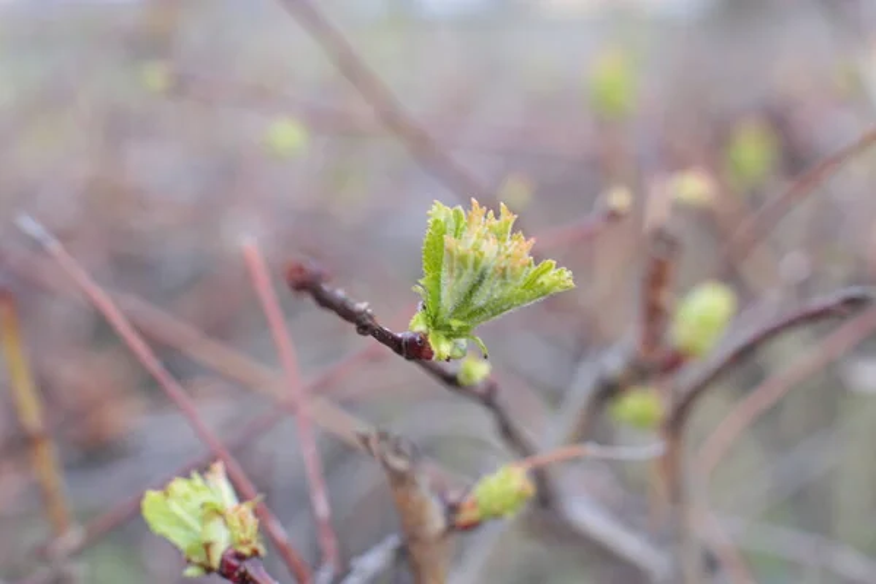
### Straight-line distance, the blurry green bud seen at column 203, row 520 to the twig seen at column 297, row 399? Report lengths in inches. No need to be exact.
3 inches

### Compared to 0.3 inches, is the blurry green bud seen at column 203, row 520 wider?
Yes

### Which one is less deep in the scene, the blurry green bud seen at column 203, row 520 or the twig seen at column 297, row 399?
The blurry green bud

